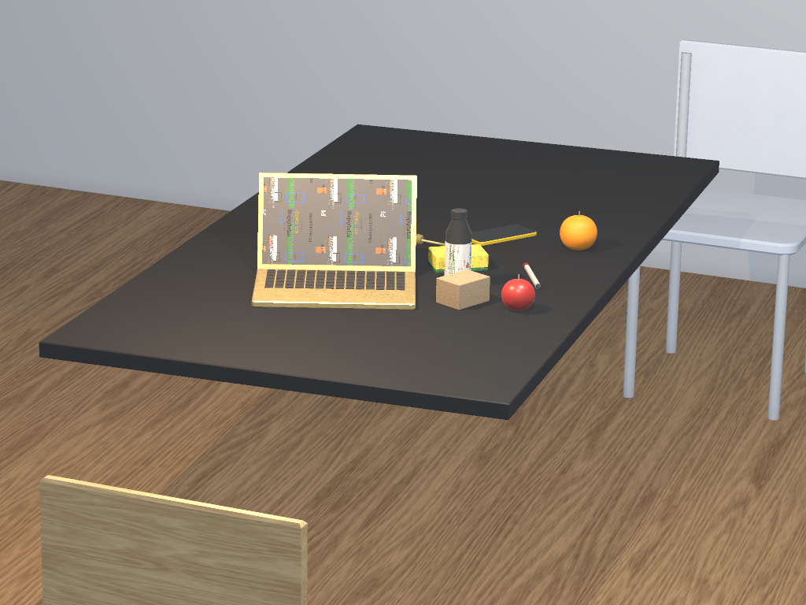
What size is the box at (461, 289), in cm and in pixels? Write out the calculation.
Actual size ≈ 10.0 cm
Edges: (436, 289), (489, 289)
Apparent size = 489 − 436 = 53 px
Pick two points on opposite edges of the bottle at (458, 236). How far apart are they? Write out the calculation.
Actual size ≈ 11.9 cm
Edges: (457, 271), (459, 209)
Apparent size = √((459 − 457)² + (271 − 209)²) = 62 px
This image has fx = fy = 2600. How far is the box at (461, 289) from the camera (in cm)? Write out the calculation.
Distance = focal length × actual size / apparent size = 2600 × 10.0 / 53 = 490.6 cm
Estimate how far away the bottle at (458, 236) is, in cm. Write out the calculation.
Distance = focal length × actual size / apparent size = 2600 × 11.9 / 62 = 499.0 cm
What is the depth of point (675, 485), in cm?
608.1
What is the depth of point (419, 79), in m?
7.820
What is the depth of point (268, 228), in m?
4.991
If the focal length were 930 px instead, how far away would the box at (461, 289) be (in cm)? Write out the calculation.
Distance = focal length × actual size / apparent size = 930 × 10.0 / 53 = 175.5 cm
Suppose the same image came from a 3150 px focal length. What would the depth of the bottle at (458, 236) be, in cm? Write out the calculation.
Distance = focal length × actual size / apparent size = 3150 × 11.9 / 62 = 604.6 cm
